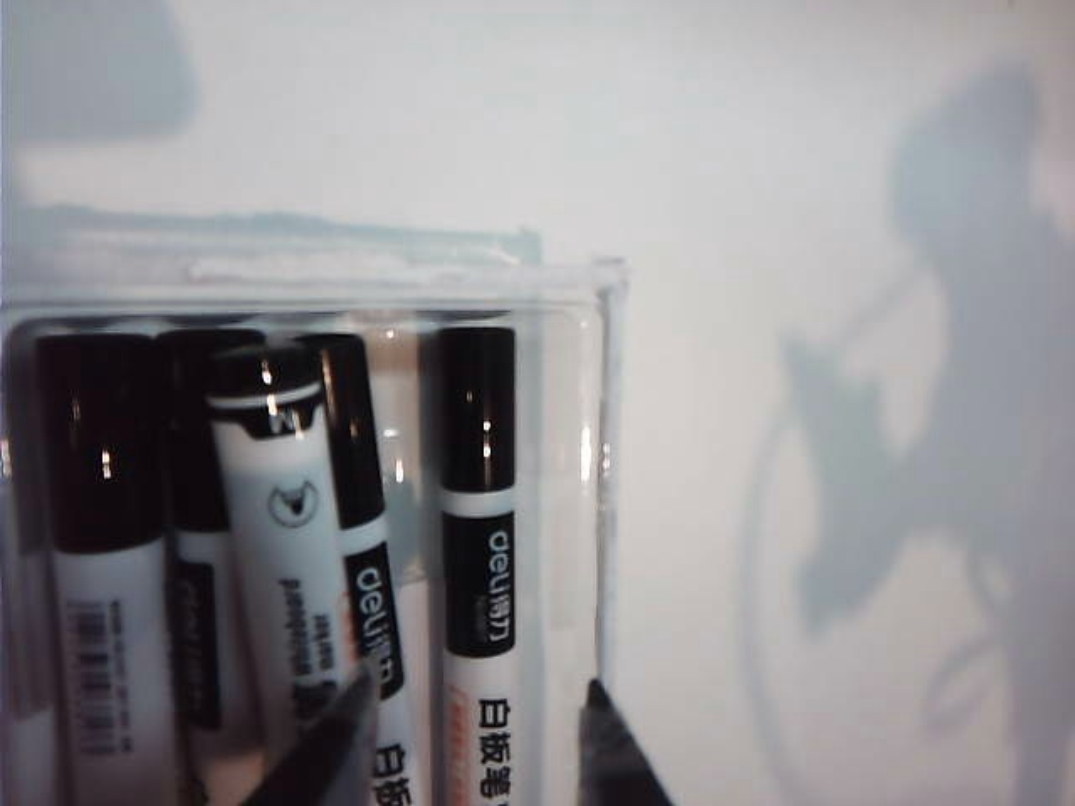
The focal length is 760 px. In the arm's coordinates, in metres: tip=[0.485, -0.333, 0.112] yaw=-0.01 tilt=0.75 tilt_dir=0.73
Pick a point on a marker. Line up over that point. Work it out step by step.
Marker: pixel (98, 378)
Where the gripper would land: (362, 623)
Error right in the picture: about -0.038 m
Error up in the picture: about 0.040 m
Picture right, in the arm's axes = (cos(yaw), sin(yaw)) = (cos(-0.01), sin(-0.01)) = (1.000, -0.010)
Picture up, in the arm's axes = (-sin(yaw), cos(yaw)) = (0.010, 1.000)
Move = error right * picture right + error up * picture up = -0.038 * (1.000, -0.010) + 0.040 * (0.010, 1.000) = (-0.038, 0.040) m
New position = tip + move = (0.485, -0.333) + (-0.038, 0.040) = (0.447, -0.293) m
Distance to move = sqrt((-0.038)^2 + 0.040^2) = 0.055 m
Lined up to begin with (within 0.02 m)? 0.055 >= 0.02, so no
